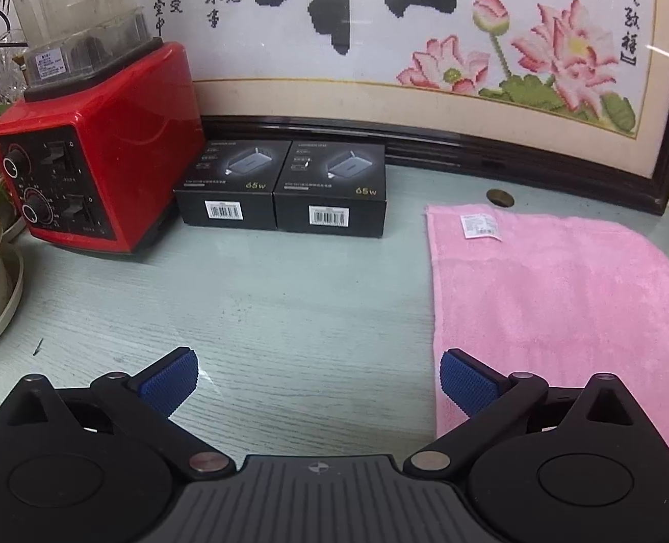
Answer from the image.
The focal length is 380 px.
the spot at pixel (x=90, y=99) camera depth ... 0.233 m
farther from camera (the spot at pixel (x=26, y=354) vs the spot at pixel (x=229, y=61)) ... The spot at pixel (x=229, y=61)
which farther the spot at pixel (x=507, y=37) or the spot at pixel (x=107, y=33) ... The spot at pixel (x=507, y=37)
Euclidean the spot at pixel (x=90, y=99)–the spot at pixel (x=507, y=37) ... 0.427 m
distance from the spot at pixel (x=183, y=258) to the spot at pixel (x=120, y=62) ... 0.201 m
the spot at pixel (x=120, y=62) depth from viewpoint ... 0.265 m
